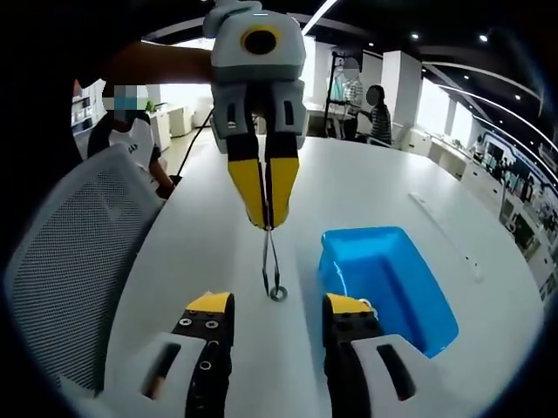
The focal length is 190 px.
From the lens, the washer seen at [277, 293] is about 190mm away.
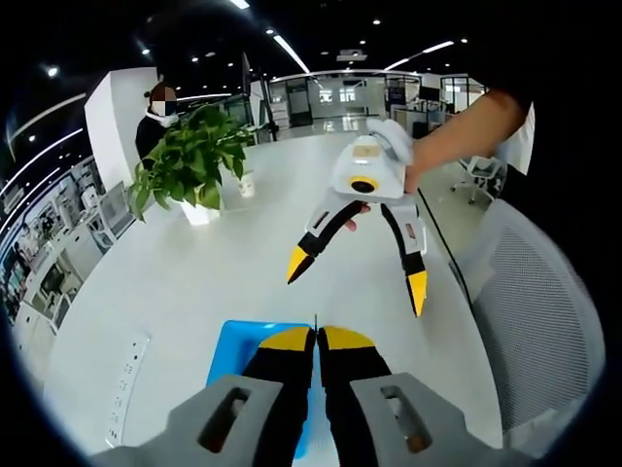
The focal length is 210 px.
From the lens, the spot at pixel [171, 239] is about 535mm away.
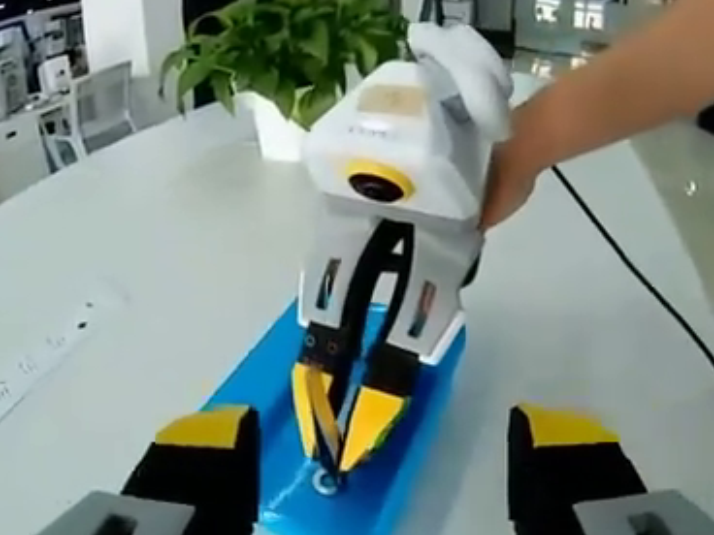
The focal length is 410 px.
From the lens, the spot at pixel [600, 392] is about 258mm away.
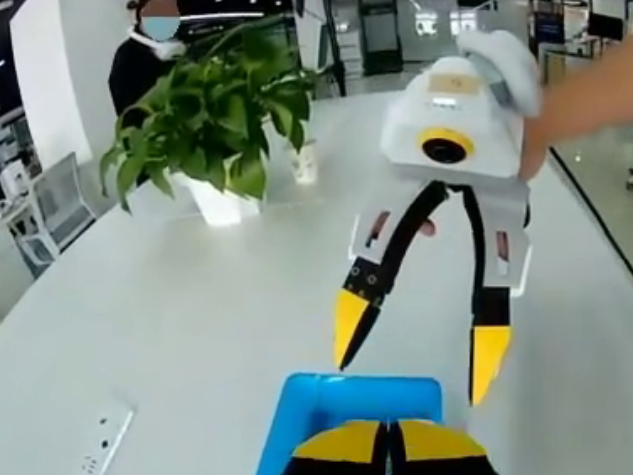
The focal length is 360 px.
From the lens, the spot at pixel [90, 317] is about 506mm away.
